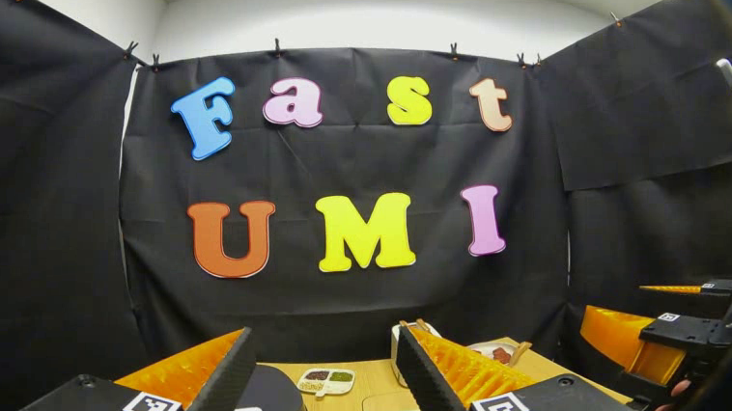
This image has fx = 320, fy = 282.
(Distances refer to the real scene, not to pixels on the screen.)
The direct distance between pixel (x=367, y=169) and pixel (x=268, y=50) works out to 71.6 cm.
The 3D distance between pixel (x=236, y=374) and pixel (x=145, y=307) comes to 115.0 cm.
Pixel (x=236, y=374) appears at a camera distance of 10.6 cm.
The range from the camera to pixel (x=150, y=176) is 94.5 cm.
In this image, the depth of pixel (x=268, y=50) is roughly 109.7 cm.
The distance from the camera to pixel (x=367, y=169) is 110.9 cm.
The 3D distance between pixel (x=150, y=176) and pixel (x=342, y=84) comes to 85.2 cm.
